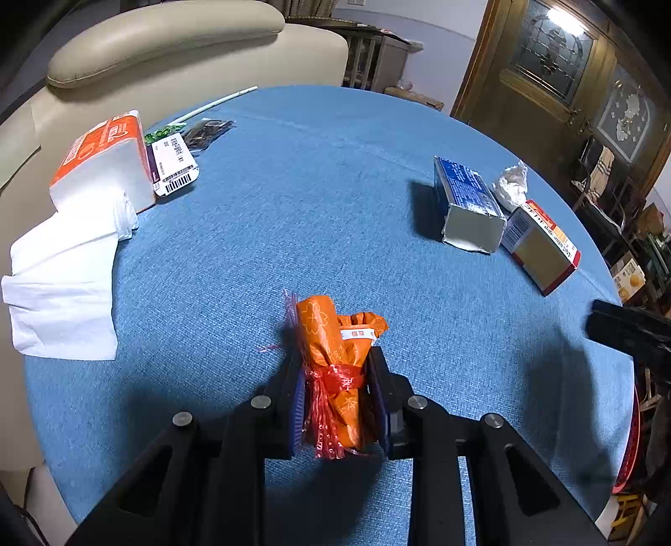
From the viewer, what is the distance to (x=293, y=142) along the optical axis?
263 millimetres

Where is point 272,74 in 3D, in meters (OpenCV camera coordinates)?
(-0.150, -0.515, 0.447)

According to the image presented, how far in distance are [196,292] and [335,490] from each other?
0.133 meters

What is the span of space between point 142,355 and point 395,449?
0.136 m

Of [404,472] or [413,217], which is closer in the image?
[404,472]

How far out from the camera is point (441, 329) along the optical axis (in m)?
0.151

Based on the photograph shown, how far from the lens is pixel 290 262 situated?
0.537 feet

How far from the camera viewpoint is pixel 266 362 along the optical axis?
0.411 feet

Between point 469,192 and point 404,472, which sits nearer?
point 404,472

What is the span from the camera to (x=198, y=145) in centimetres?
23.4

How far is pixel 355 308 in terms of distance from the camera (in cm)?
15.1

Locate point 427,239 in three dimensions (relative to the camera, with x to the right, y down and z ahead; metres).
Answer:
(0.075, -0.040, 0.197)

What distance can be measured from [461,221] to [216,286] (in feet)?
0.588

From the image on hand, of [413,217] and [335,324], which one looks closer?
[335,324]

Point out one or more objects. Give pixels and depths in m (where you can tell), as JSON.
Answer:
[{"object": "pulled-out white tissue", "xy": [63, 286]}, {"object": "orange tissue pack", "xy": [105, 164]}, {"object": "white straw", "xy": [218, 102], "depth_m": 0.344}, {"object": "blue carton", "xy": [468, 202], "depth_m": 0.171}, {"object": "beige armchair", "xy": [168, 46]}, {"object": "tissue ball", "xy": [512, 185], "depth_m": 0.240}]

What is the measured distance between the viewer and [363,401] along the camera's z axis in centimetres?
9.7

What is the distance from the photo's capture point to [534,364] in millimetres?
145

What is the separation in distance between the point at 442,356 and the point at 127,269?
0.220 meters
